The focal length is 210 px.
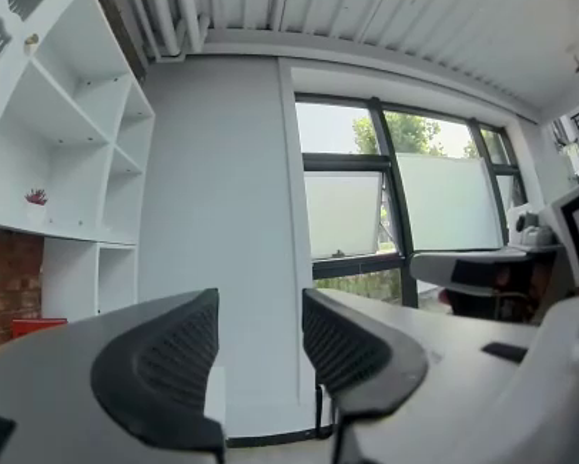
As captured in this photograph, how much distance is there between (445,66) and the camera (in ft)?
5.724

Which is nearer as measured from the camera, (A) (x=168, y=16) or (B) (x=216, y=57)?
(A) (x=168, y=16)

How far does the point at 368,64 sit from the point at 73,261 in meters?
2.361

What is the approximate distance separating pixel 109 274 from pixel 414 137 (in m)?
2.745

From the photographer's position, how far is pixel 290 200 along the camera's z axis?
1298 mm

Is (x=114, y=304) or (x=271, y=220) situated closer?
(x=114, y=304)

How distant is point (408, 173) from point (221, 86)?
6.111 feet

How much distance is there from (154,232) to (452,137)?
3209 mm

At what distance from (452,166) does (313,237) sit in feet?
6.244

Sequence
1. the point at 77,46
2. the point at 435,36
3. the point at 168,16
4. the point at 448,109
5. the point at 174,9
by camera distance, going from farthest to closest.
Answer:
the point at 448,109 → the point at 435,36 → the point at 174,9 → the point at 168,16 → the point at 77,46

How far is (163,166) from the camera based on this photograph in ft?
3.651

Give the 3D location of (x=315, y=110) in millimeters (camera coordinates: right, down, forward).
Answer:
(274, -1116, 1808)

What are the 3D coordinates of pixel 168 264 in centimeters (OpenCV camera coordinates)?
(-64.2, 20.0, 107.7)

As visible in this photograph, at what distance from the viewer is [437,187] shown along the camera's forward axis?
80.26 inches

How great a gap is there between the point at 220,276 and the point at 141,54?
5.483ft

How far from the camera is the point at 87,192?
0.495m

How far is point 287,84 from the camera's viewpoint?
1388mm

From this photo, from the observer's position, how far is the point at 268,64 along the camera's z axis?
1.383 meters

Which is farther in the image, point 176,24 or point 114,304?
point 176,24

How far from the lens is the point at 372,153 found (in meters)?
1.906

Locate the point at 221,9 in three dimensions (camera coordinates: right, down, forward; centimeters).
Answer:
(-47.1, -166.3, 103.4)

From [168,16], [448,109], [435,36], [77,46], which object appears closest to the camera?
[77,46]

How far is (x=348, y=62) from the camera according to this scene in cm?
149.7
